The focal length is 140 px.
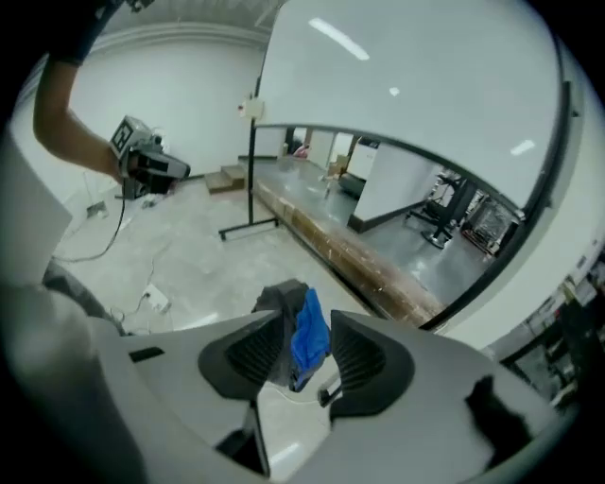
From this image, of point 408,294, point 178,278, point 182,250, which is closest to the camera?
point 408,294

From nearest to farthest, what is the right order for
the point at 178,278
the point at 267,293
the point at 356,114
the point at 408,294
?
the point at 356,114, the point at 267,293, the point at 408,294, the point at 178,278

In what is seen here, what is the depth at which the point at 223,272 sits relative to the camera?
88.4cm

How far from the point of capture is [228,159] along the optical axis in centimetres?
242.2

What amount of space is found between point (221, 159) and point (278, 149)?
131.7 centimetres

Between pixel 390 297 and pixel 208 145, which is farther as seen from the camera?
pixel 208 145

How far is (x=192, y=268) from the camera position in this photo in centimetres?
83.9

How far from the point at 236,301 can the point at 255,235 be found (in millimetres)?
645

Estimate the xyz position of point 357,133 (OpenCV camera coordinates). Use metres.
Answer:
(0.137, -0.283, 0.308)

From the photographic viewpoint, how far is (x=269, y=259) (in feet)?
3.494

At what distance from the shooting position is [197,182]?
214.7 centimetres

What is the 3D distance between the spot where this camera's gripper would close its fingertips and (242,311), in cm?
77.0

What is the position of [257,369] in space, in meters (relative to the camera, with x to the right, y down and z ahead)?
(-0.032, 0.085, 0.074)

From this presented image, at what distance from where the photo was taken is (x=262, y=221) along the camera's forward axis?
1273 millimetres

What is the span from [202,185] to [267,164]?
1256mm

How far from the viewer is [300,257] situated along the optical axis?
1136 millimetres

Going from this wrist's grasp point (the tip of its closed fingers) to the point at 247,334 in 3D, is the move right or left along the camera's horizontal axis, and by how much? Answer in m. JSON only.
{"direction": "left", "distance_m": 0.026}

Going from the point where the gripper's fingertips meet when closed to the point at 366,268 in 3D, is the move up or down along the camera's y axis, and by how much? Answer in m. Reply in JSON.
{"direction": "down", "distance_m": 0.099}

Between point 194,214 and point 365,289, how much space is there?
1.818 meters

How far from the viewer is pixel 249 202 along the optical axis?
1.090 m

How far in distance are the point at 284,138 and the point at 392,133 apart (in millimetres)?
3493

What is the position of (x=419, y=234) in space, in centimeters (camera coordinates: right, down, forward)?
(114.0, -7.0, 120.6)

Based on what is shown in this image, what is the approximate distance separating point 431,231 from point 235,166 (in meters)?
3.335

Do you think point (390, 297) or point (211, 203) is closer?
point (390, 297)

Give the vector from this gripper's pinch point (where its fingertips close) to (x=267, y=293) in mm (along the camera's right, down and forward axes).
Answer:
(-120, 119, 343)

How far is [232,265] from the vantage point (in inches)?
37.34

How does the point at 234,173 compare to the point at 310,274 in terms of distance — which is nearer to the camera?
the point at 310,274
